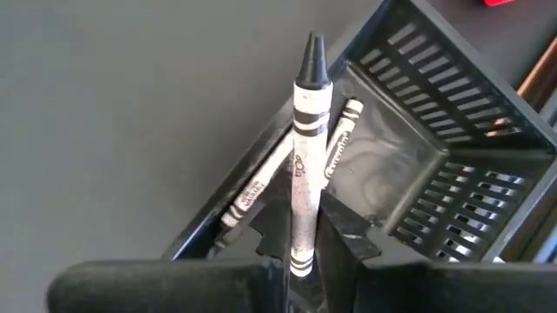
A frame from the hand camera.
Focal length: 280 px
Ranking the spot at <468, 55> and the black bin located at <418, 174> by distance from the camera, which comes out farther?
the black bin located at <418, 174>
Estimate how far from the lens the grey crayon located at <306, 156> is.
7.9 cm
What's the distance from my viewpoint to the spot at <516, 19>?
18.1 cm
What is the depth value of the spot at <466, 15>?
17.6 cm
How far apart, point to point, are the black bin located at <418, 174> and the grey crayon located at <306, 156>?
12.7 cm
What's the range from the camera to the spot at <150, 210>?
15.7 cm
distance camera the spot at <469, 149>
16.9 cm
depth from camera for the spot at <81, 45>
14.5 cm
